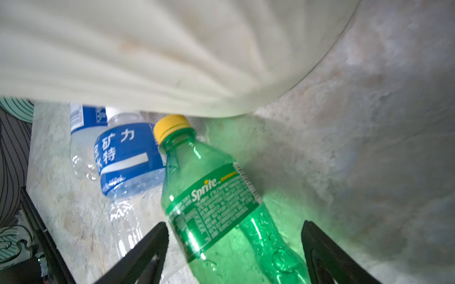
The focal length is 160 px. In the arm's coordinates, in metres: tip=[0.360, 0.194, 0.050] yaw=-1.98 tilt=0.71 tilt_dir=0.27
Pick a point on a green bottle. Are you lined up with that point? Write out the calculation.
Green bottle: pixel (218, 186)
Going straight down, the gripper lands at: (231, 231)
Error right in the picture ≈ -0.004 m
Error up in the picture ≈ 0.025 m
Picture right, in the arm's axes = (cos(yaw), sin(yaw)) = (cos(-1.98), sin(-1.98)) = (-0.398, -0.917)
Picture up, in the arm's axes = (-sin(yaw), cos(yaw)) = (0.917, -0.398)
Move = error right × picture right + error up × picture up = -0.004 × (-0.398, -0.917) + 0.025 × (0.917, -0.398) = (0.025, -0.006) m
Goal = tip + move = (0.360, 0.194) + (0.025, -0.006) = (0.385, 0.188) m
Distance to move = √(0.025² + (-0.006)²) = 0.026 m
Lined up (within 0.02 m)? 0.026 ≥ 0.02, so no
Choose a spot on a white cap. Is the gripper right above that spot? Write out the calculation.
White cap: pixel (111, 114)
Going straight down, the gripper lands at: (231, 231)
Error right in the picture ≈ -0.134 m
Error up in the picture ≈ 0.078 m
Picture right, in the arm's axes = (cos(yaw), sin(yaw)) = (cos(-1.98), sin(-1.98)) = (-0.398, -0.917)
Picture up, in the arm's axes = (-sin(yaw), cos(yaw)) = (0.917, -0.398)
Move = error right × picture right + error up × picture up = -0.134 × (-0.398, -0.917) + 0.078 × (0.917, -0.398) = (0.125, 0.092) m
Goal = tip + move = (0.360, 0.194) + (0.125, 0.092) = (0.485, 0.286) m
Distance to move = √(0.125² + 0.092²) = 0.155 m
Lined up (within 0.02 m)? 0.155 ≥ 0.02, so no
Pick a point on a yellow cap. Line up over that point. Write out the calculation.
Yellow cap: pixel (173, 122)
Going straight down, the gripper lands at: (231, 231)
Error right in the picture ≈ -0.052 m
Error up in the picture ≈ 0.065 m
Picture right, in the arm's axes = (cos(yaw), sin(yaw)) = (cos(-1.98), sin(-1.98)) = (-0.398, -0.917)
Picture up, in the arm's axes = (-sin(yaw), cos(yaw)) = (0.917, -0.398)
Move = error right × picture right + error up × picture up = -0.052 × (-0.398, -0.917) + 0.065 × (0.917, -0.398) = (0.080, 0.022) m
Goal = tip + move = (0.360, 0.194) + (0.080, 0.022) = (0.440, 0.216) m
Distance to move = √(0.080² + 0.022²) = 0.083 m
Already lined up (within 0.02 m)? 0.083 ≥ 0.02, so no
